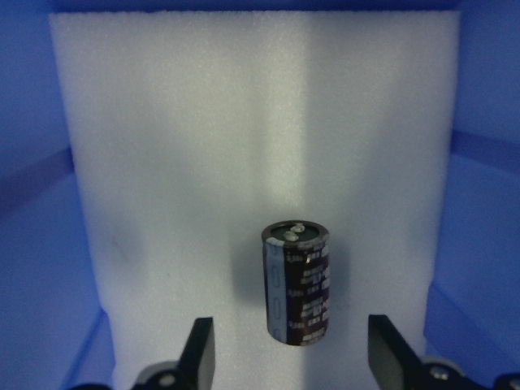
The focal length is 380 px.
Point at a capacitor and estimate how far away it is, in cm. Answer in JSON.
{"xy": [296, 271], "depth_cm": 17.3}
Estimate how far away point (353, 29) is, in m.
0.18
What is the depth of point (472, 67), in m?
0.18
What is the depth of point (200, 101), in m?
0.18
